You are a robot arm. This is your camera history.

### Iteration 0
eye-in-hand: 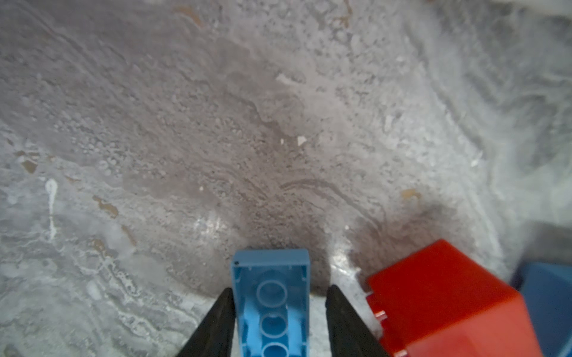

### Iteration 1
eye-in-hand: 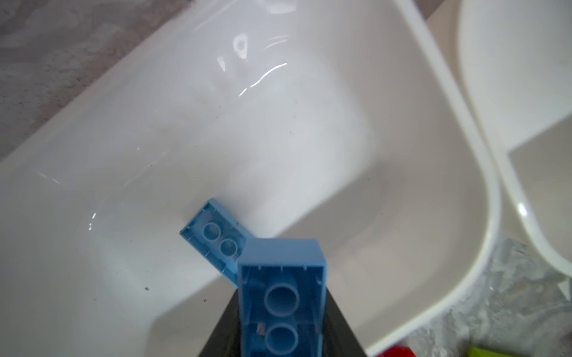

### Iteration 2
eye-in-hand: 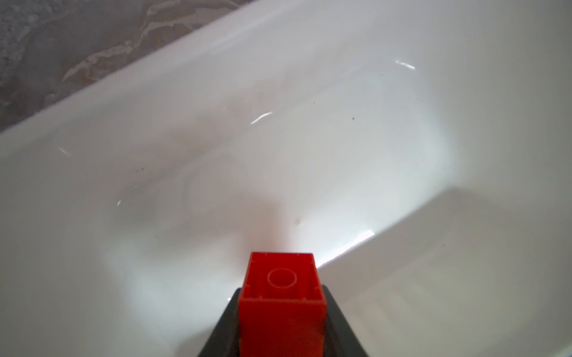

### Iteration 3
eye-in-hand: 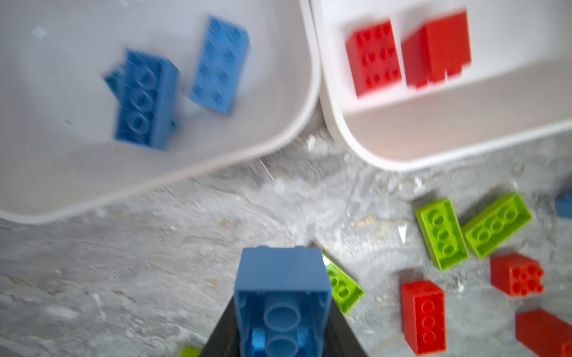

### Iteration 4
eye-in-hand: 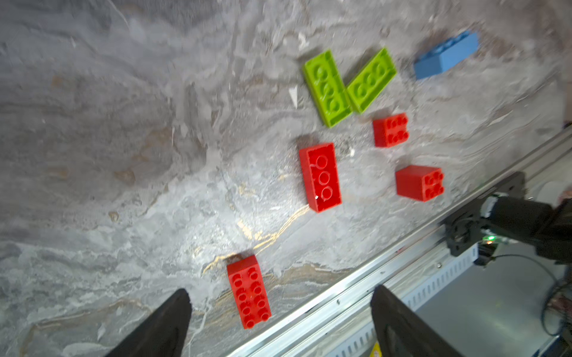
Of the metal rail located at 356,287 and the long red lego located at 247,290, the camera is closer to the long red lego.
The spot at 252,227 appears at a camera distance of 21.2cm.
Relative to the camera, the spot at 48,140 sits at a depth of 14.7cm.
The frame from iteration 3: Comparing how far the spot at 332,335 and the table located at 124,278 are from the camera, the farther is the table located at 124,278.
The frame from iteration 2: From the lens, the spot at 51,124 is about 10.7cm away.
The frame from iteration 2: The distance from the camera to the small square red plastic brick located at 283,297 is 7.6cm.
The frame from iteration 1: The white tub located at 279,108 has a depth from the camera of 13.9cm.
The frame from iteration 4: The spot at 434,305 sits 34.4cm from the camera.
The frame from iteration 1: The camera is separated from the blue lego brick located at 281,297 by 7.6cm.
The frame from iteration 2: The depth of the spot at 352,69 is 11.7cm.
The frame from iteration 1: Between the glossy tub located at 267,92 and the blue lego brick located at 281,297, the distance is 11.6cm.
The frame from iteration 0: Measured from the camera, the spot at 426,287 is 7.7cm away.
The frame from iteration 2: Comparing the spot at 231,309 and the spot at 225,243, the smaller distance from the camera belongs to the spot at 231,309.
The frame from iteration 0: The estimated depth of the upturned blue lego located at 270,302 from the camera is 8.3cm.
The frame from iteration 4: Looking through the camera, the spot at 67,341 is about 17.2cm away.
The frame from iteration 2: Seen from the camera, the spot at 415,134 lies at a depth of 12.6cm.
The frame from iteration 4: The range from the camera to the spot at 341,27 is 20.8cm.
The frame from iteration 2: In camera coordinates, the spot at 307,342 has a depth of 7.2cm.
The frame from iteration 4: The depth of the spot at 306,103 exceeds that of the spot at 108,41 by 6.0cm.
